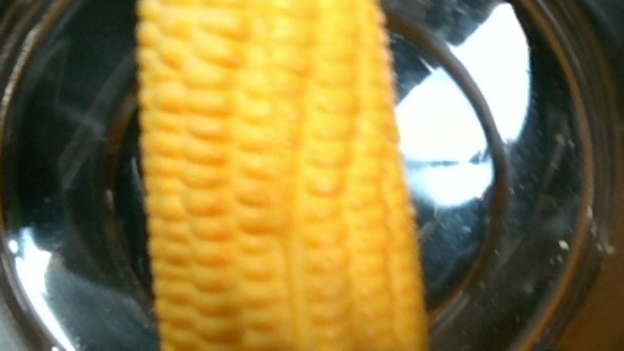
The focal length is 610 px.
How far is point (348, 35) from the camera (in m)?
0.115
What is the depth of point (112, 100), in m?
0.197
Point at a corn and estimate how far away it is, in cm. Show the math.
Pixel: (286, 233)
Endpoints: (143, 154), (394, 127)
Span in pixels = sqrt((394 - 143)^2 + (154 - 127)^2) = 252 px
Real span ≈ 4.8 cm
Depth = focal length * real span / span in pixels = 610 * 4.8 / 252 = 11.6 cm
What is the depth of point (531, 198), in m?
0.211
